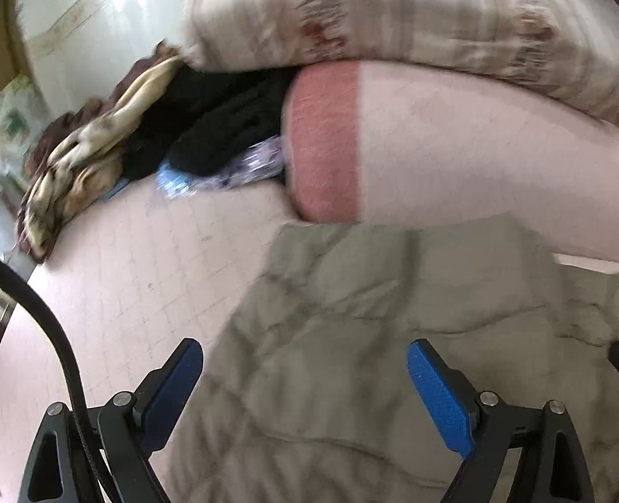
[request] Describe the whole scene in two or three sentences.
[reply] A gripper with two blue-padded fingers is held over a grey-green padded piece of fabric lying on a pale pink padded surface. Behind it are a pink cushion-like shape with a darker red-pink band and a patterned, striped cushion-like shape above that. A jumble of dark and cream-coloured cloth and some crinkly plastic sits toward the upper left.
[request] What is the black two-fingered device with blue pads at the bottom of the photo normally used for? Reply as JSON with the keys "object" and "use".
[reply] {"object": "gripper", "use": "grasping and picking up objects"}
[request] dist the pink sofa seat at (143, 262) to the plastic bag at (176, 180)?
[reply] 15.3 cm
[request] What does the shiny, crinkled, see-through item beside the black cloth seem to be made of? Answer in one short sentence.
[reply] It seems to be made of thin, clear plastic.
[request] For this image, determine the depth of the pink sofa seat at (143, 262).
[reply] 32.3 cm
